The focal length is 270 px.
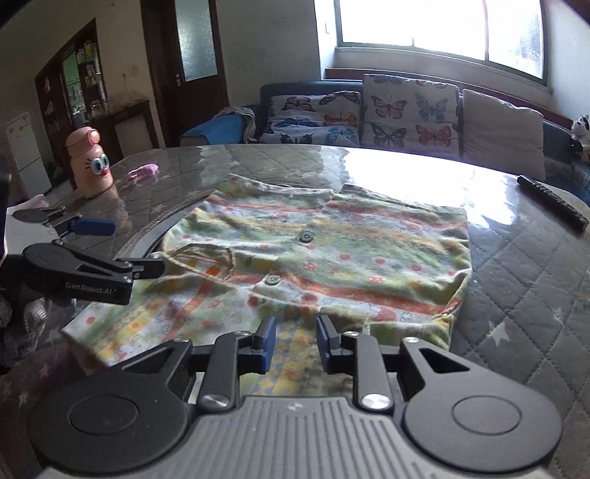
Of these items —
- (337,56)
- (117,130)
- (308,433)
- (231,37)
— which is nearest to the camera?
(308,433)

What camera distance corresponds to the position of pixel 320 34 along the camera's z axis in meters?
1.487

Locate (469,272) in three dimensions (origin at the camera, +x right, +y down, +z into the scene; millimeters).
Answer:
(149, 15, 200)

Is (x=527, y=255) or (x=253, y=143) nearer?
(x=527, y=255)

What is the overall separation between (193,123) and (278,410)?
9.585 ft

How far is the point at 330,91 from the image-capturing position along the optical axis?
1.567 m

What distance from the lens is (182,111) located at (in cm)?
236.6

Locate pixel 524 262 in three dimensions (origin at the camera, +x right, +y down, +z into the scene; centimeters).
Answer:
(25.3, 0.8, 22.4)

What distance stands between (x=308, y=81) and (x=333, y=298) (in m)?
1.867

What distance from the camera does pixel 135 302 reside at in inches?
8.35

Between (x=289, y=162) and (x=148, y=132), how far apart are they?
2.731 meters

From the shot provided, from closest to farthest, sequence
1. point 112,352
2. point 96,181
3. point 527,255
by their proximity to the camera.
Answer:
point 112,352 → point 527,255 → point 96,181

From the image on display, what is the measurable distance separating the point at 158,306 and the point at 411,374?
0.666 feet

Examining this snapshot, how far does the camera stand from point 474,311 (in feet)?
0.618

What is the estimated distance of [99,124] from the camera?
189.1cm

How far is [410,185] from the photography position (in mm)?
366

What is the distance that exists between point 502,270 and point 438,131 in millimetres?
1499

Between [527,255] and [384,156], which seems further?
[384,156]

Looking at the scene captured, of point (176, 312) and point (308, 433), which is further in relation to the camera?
point (176, 312)

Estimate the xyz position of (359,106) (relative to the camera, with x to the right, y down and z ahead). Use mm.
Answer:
(398, -936, 1504)

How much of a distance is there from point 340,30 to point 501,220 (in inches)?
101.69

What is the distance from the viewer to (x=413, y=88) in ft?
4.258

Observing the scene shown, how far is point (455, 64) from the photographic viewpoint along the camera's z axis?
161.3 cm
